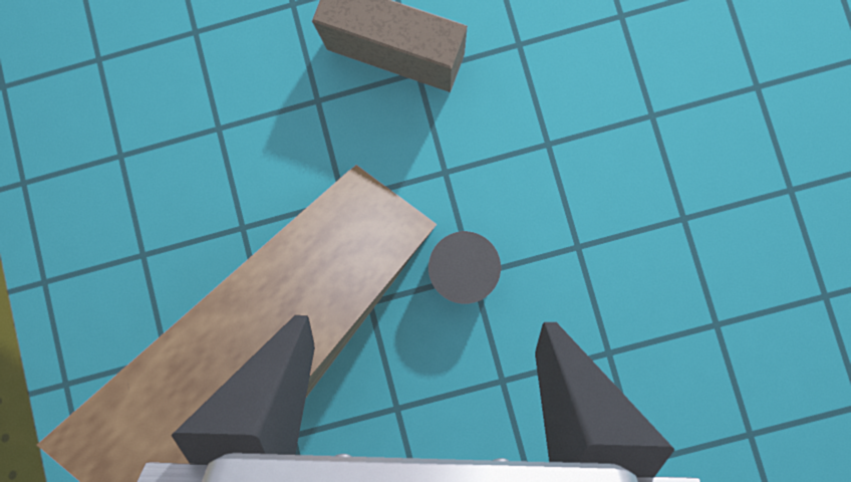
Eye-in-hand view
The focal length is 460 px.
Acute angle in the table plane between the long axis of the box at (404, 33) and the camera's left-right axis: 20°
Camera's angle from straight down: 4°
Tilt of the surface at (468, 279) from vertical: 90°
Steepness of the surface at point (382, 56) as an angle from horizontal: 90°
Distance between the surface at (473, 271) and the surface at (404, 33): 9.8 centimetres
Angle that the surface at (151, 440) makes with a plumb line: 56°
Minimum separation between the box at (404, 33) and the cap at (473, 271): 6.3 centimetres
